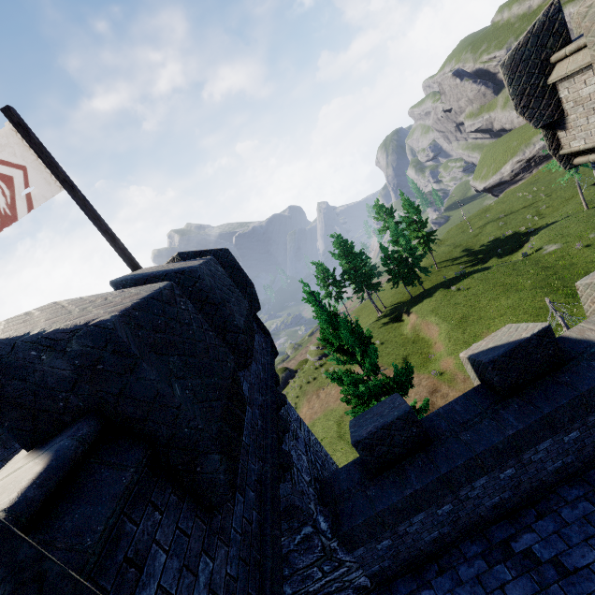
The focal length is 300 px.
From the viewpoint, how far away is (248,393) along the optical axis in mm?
4812

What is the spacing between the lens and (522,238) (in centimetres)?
4017

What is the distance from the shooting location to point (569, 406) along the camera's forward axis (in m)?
5.24

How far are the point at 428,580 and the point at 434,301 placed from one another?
32.0m

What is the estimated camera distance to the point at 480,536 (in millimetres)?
5710

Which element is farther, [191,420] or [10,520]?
[191,420]

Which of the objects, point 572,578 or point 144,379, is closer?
point 144,379

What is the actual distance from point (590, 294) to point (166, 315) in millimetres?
8437

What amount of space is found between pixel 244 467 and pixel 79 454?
2001 millimetres

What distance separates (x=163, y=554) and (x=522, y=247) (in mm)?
46624

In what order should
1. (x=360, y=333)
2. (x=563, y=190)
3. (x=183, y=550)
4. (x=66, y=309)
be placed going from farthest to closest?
(x=563, y=190) → (x=360, y=333) → (x=66, y=309) → (x=183, y=550)

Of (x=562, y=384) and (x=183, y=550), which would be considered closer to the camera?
(x=183, y=550)

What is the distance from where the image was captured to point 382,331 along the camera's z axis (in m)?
38.9

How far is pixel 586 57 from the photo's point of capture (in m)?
6.03

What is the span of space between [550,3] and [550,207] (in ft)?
159

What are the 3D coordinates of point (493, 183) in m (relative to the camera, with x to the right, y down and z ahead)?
(42.29, -24.51, 64.65)

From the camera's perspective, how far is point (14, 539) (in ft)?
3.23

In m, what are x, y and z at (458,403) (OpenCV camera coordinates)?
(3.44, 2.27, 6.38)

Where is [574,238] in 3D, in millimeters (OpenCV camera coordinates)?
(28033, -5993, 30277)

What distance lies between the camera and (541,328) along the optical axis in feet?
18.3

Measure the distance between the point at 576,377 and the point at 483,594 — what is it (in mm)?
4077

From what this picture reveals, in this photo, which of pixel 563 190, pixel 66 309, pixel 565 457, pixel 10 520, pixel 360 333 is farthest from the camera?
pixel 563 190

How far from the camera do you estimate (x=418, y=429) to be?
585cm
